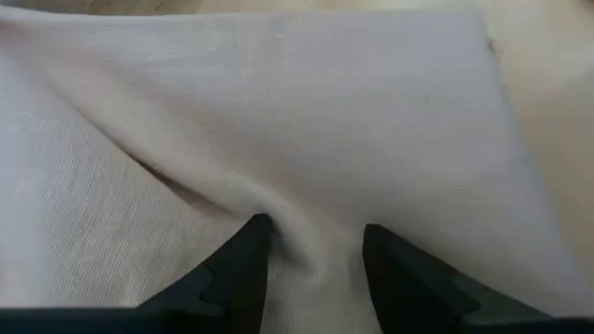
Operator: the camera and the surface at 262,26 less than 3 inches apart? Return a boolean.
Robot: false
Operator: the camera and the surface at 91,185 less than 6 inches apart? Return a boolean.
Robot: true
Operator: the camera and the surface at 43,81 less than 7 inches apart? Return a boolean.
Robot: true
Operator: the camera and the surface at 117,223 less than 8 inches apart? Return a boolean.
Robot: true
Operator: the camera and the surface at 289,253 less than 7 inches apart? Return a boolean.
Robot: true
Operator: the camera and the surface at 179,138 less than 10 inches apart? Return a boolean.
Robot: true
